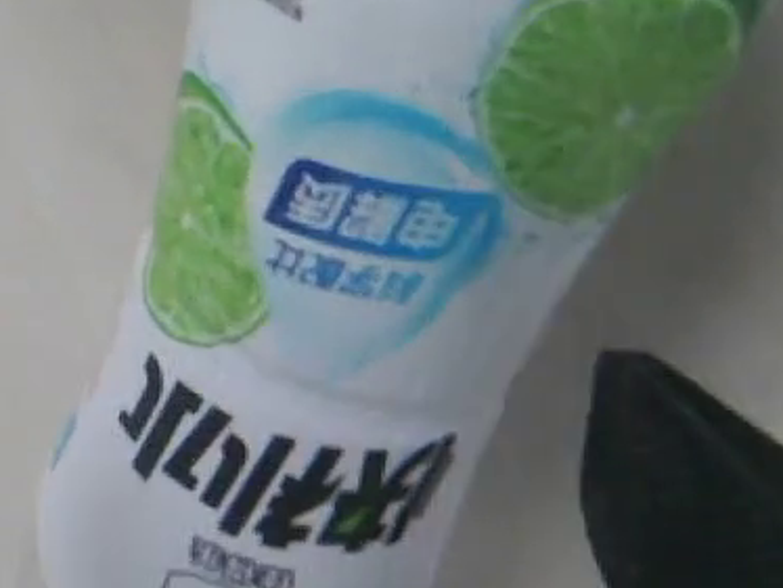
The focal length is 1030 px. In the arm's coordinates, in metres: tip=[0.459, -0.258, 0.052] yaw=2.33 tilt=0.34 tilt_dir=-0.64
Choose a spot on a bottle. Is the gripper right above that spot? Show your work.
Bottle: pixel (388, 216)
Where the gripper would land: (300, 365)
Error right in the picture ~ 0.009 m
Error up in the picture ~ 0.023 m
Picture right, in the arm's axes = (cos(yaw), sin(yaw)) = (cos(2.33), sin(2.33)) = (-0.688, 0.725)
Picture up, in the arm's axes = (-sin(yaw), cos(yaw)) = (-0.725, -0.688)
Move = error right * picture right + error up * picture up = 0.009 * (-0.688, 0.725) + 0.023 * (-0.725, -0.688) = (-0.023, -0.009) m
New position = tip + move = (0.459, -0.258) + (-0.023, -0.009) = (0.436, -0.267) m
Length of the move = sqrt((-0.023)**2 + (-0.009)**2) = 0.025 m
Lined up (within 0.02 m)? 0.025 >= 0.02, so no
